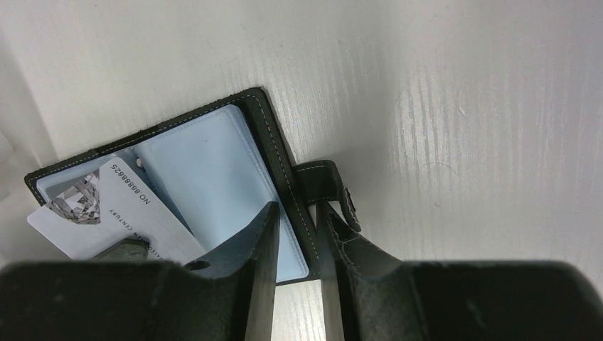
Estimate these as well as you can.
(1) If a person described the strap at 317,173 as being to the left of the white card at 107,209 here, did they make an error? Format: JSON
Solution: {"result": "yes"}
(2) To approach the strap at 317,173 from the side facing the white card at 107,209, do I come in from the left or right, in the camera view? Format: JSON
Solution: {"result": "left"}
